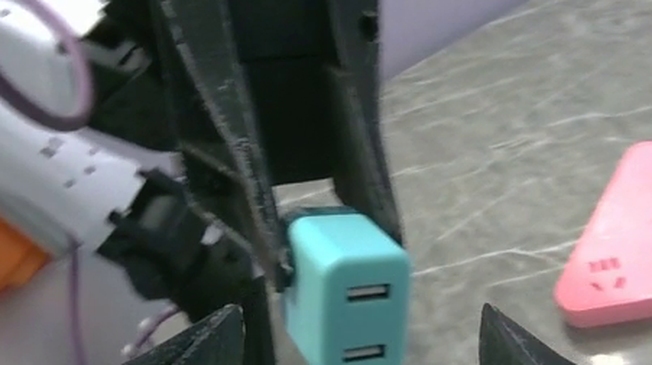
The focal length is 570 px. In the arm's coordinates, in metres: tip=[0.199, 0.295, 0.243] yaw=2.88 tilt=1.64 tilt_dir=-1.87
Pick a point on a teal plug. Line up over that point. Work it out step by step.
Teal plug: at (346, 299)
Spot straight below the gripper: (357, 319)
Gap right in the picture ≈ -0.001 m
Gap up in the picture ≈ 0.003 m
Picture right, in the arm's axes = (cos(yaw), sin(yaw)) = (cos(2.88), sin(2.88)) = (-0.966, 0.259)
Picture up, in the arm's axes = (-sin(yaw), cos(yaw)) = (-0.259, -0.966)
Move = gap right × picture right + gap up × picture up = -0.001 × (-0.966, 0.259) + 0.003 × (-0.259, -0.966) = (0.000, -0.003) m
Goal = tip + move = (0.199, 0.295) + (0.000, -0.003) = (0.199, 0.292) m
Distance to move = √(0.000² + (-0.003)²) = 0.003 m
Lined up to begin with (within 0.02 m)? 0.003 < 0.02, so yes
